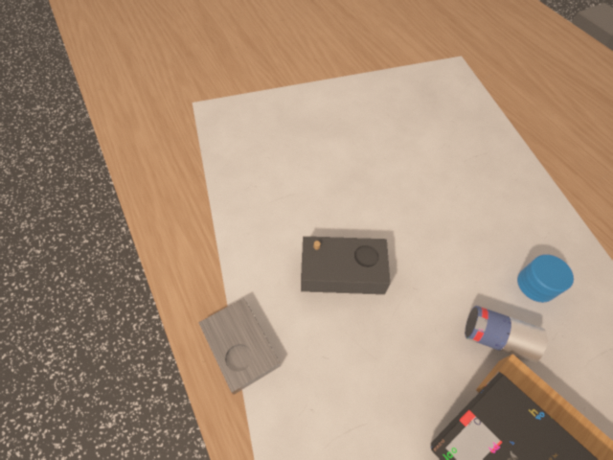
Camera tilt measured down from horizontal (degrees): 59
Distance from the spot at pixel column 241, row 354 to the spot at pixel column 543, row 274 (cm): 29.8
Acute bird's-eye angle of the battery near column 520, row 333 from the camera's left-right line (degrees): 21
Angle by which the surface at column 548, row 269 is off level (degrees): 0
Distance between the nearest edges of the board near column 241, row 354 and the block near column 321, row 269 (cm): 5.3
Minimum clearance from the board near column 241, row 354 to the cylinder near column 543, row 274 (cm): 25.6
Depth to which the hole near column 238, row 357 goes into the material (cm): 0.5
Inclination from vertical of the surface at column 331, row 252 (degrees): 90
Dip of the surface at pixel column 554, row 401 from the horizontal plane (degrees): 0
